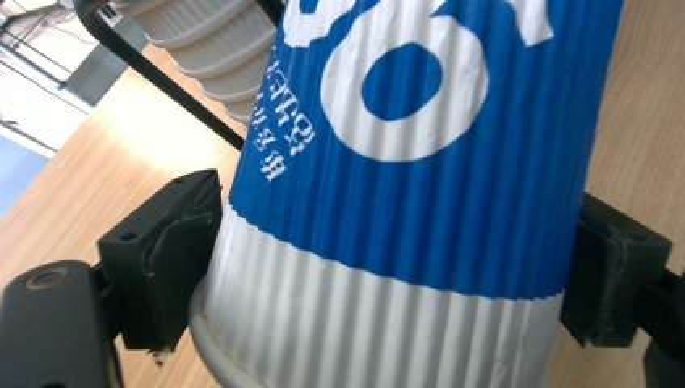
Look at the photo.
the spot at pixel (658, 181) minus the blue-and-white ribbed paper cup @ (420, 201) depth: 75 mm.
range to the spot at pixel (235, 261): 61 mm.
spatial distance the blue-and-white ribbed paper cup @ (420, 201) to the spot at pixel (556, 353): 101 mm.
the spot at pixel (112, 157) to the spot at pixel (664, 212) depth separation: 225 mm.
nearer of the spot at pixel (556, 353) and the spot at pixel (54, 220): The spot at pixel (556, 353).
the spot at pixel (251, 112) z distance from camera: 155 mm.
the spot at pixel (112, 157) / the spot at pixel (251, 112) distance: 268 mm.
